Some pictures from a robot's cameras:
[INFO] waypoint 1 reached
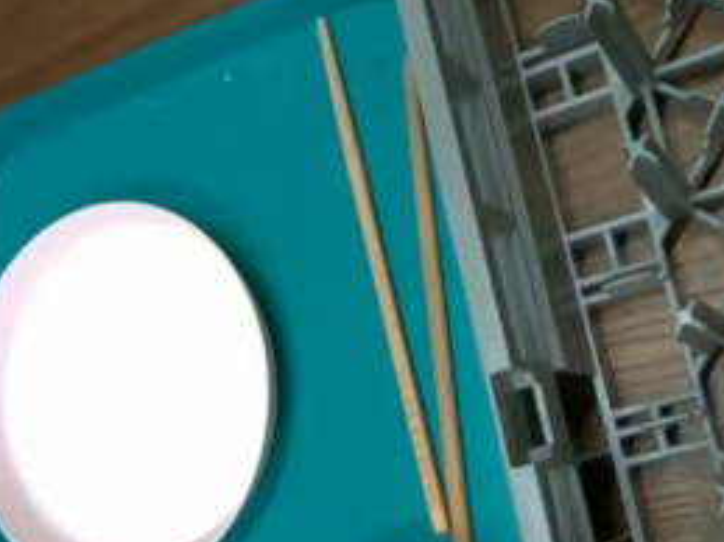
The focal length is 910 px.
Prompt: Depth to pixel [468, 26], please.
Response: Around 13.2 in.

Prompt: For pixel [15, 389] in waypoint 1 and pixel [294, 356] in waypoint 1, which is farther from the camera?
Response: Pixel [15, 389] in waypoint 1.

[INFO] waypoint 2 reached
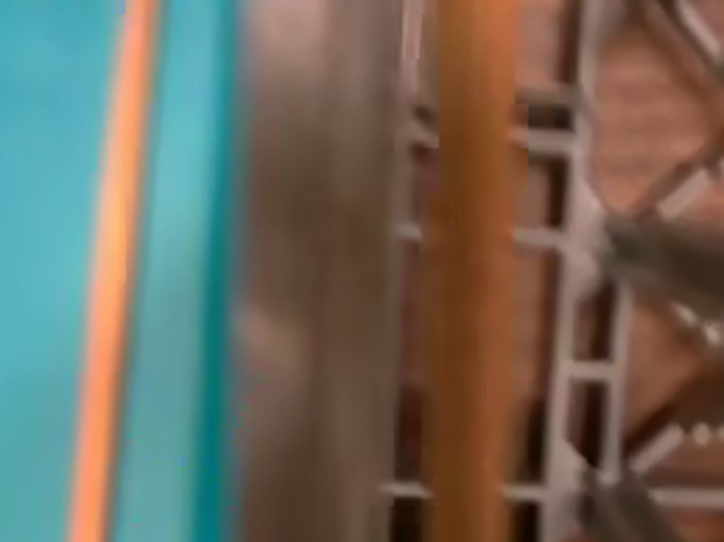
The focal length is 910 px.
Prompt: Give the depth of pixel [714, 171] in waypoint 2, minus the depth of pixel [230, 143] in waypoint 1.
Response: -11.1 in.

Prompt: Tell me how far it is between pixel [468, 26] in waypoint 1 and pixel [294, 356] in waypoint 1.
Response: Around 6.7 in.

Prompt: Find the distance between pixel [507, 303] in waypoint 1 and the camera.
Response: Around 11.2 in.

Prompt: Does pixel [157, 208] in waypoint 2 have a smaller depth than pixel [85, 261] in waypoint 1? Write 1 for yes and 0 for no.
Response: 1

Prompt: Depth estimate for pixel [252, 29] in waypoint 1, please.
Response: Around 17.8 in.

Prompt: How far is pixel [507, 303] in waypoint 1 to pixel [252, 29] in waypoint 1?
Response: Around 9.0 in.

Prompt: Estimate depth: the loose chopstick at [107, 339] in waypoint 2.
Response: Around 7.7 in.

